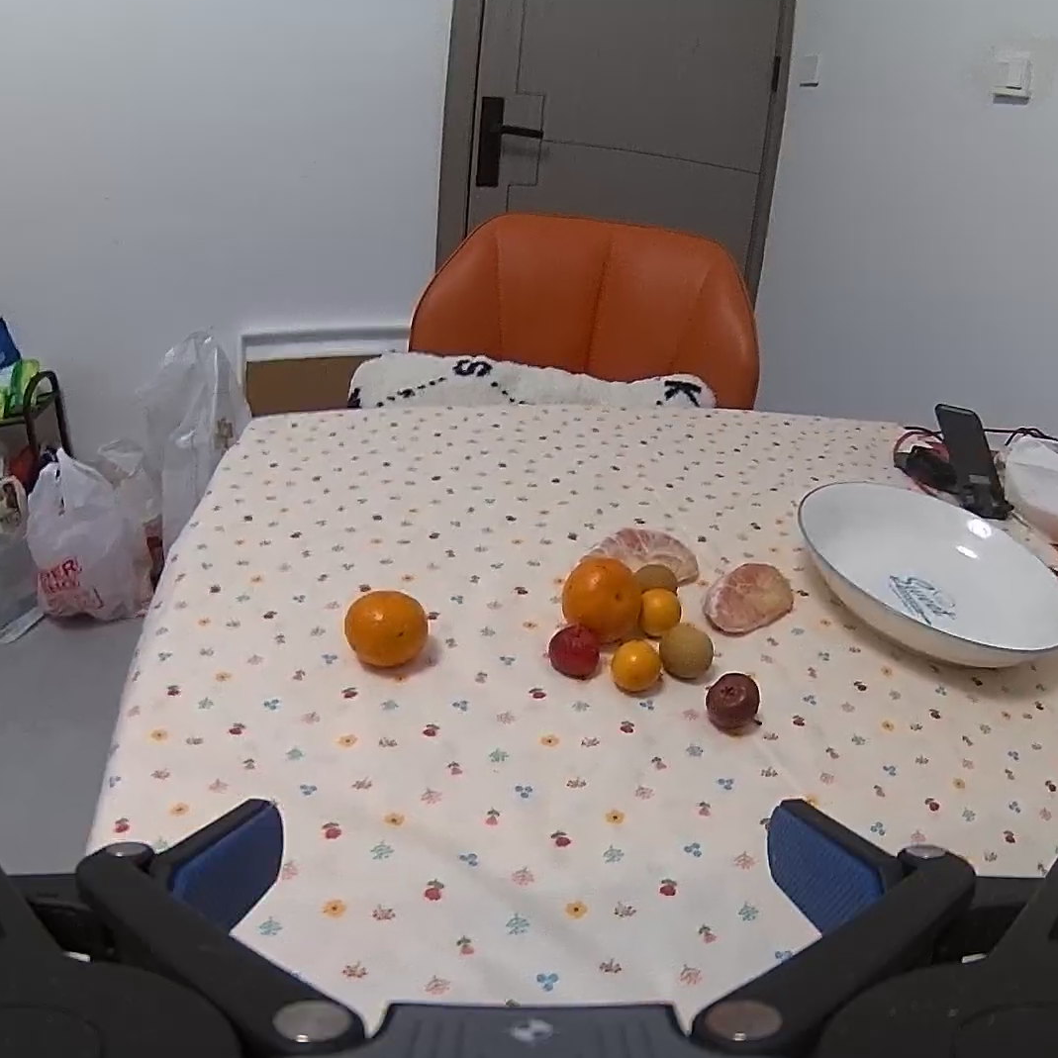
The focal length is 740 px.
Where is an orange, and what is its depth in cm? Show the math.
Position in the image: (386, 624)
Opposite edges: (344, 629), (428, 629)
Size in pixels = 428 - 344 = 84 px
Physical size: about 4.0 cm
Depth = focal length * physical size / size in pixels = 740 * 4.0 / 84 = 35.2 cm
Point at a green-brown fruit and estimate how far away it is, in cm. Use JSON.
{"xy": [688, 650], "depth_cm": 35.7}
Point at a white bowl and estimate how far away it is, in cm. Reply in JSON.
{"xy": [930, 574], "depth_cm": 46.8}
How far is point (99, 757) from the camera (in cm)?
121.1
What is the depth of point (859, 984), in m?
0.064
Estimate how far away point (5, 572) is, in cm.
134.9
